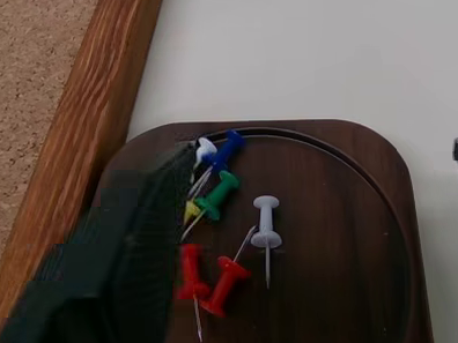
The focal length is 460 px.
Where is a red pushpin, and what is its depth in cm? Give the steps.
Position in the image: (233, 270)
Endpoints: (216, 314), (245, 237)
Size in pixels = √((245 - 216)² + (314 - 237)²) = 82 px
True size ≈ 2.2 cm
Distance = focal length × true size / size in pixels = 460 × 2.2 / 82 = 12.3 cm
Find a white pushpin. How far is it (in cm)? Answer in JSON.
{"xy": [266, 238], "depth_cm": 12.6}
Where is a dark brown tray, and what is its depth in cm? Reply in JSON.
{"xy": [340, 322], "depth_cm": 11.5}
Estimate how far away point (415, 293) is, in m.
0.12
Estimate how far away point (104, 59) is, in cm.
16.6
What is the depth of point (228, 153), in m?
0.14
